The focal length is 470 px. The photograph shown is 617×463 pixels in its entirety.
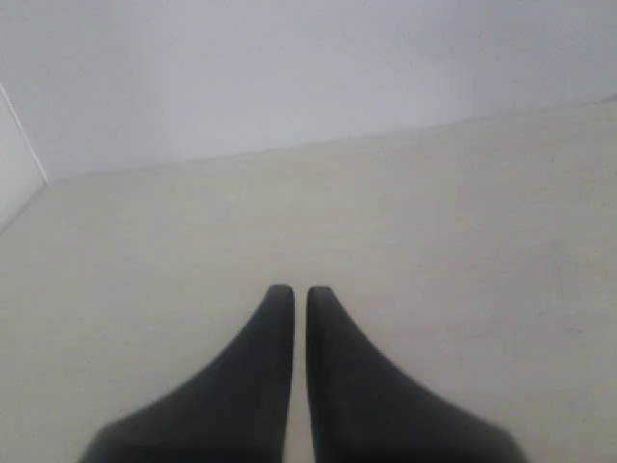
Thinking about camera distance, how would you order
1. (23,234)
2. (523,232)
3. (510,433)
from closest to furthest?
(510,433)
(523,232)
(23,234)

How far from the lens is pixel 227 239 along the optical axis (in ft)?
1.707

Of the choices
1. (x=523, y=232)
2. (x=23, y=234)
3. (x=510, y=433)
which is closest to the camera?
(x=510, y=433)

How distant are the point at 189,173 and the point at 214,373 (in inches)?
25.46

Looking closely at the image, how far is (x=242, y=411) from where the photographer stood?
0.202ft

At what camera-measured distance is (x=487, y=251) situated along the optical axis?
0.428 meters

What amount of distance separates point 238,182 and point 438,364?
385mm

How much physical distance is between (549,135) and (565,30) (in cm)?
13.7

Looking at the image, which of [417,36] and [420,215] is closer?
[420,215]

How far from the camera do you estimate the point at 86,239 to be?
57.6 centimetres

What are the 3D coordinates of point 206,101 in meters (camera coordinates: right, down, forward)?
(-0.141, -0.153, 0.671)

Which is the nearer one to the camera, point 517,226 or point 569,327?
point 569,327

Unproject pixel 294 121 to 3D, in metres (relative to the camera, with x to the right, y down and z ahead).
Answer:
(-0.018, -0.129, 0.686)

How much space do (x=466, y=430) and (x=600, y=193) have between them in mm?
497

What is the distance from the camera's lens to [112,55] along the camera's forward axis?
0.636 m

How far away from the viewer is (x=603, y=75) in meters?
0.640

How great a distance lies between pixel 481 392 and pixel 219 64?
0.512m

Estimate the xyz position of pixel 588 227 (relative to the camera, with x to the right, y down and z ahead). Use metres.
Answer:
(0.254, 0.015, 0.432)

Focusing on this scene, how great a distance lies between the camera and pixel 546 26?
60.7 centimetres

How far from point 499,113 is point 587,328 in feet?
1.342

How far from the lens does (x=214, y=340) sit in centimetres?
39.0

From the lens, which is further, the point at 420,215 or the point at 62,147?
the point at 62,147

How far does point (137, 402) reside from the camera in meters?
0.351
